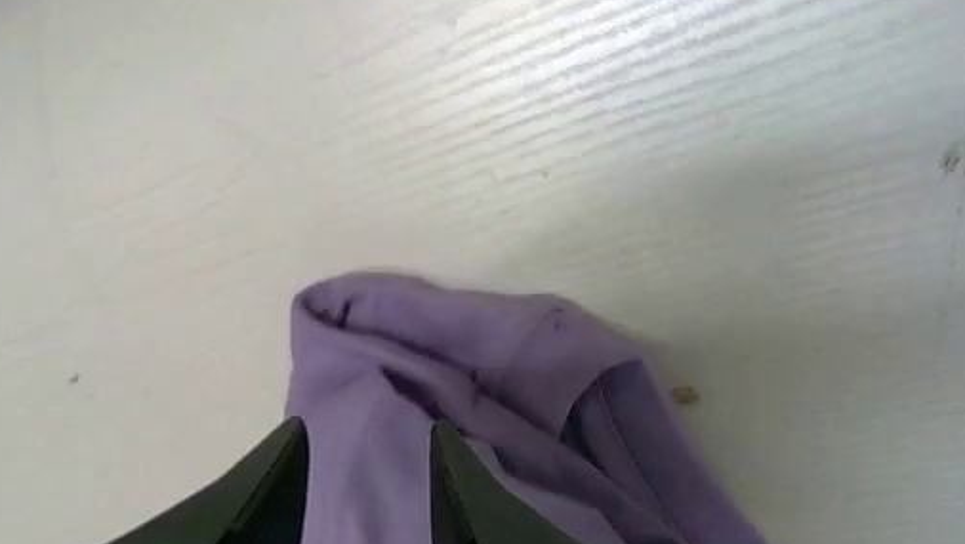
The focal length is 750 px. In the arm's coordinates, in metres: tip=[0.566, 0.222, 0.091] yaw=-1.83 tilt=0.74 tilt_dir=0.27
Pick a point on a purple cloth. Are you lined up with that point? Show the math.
Purple cloth: pixel (557, 401)
Spot straight below the gripper: (432, 386)
Offset right in the picture ≈ 0.029 m
Offset up in the picture ≈ -0.002 m
Picture right, in the arm's axes = (cos(yaw), sin(yaw)) = (cos(-1.83), sin(-1.83)) = (-0.256, -0.967)
Picture up, in the arm's axes = (-sin(yaw), cos(yaw)) = (0.967, -0.256)
Move = offset right × picture right + offset up × picture up = 0.029 × (-0.256, -0.967) + (-0.002) × (0.967, -0.256) = (-0.009, -0.028) m
Target = tip + move = (0.566, 0.222) + (-0.009, -0.028) = (0.557, 0.194) m
Length of the move = √((-0.009)² + (-0.028)²) = 0.029 m
Lined up (within 0.02 m)? 0.029 ≥ 0.02, so no
